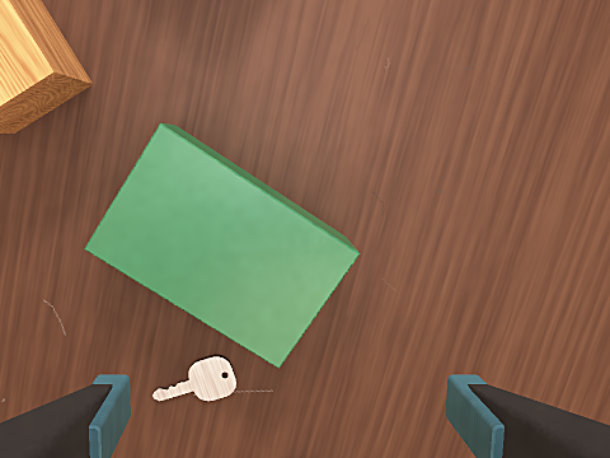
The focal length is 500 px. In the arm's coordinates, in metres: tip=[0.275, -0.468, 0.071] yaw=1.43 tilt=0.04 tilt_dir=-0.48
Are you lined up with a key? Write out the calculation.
Key: pixel (203, 381)
Going straight down, the gripper lands at: (276, 282)
Gap right in the picture: about -0.041 m
Gap up in the picture: about -0.073 m
Picture right, in the arm's axes = (cos(yaw), sin(yaw)) = (cos(1.43), sin(1.43)) = (0.140, 0.990)
Picture up, in the arm's axes = (-sin(yaw), cos(yaw)) = (-0.990, 0.140)
Move = gap right * picture right + gap up * picture up = -0.041 * (0.140, 0.990) + (-0.073) * (-0.990, 0.140) = (0.067, -0.051) m
Goal = tip + move = (0.275, -0.468) + (0.067, -0.051) = (0.342, -0.519) m
Length of the move = sqrt(0.067^2 + (-0.051)^2) = 0.084 m
Lined up (within 0.02 m)? 0.084 >= 0.02, so no
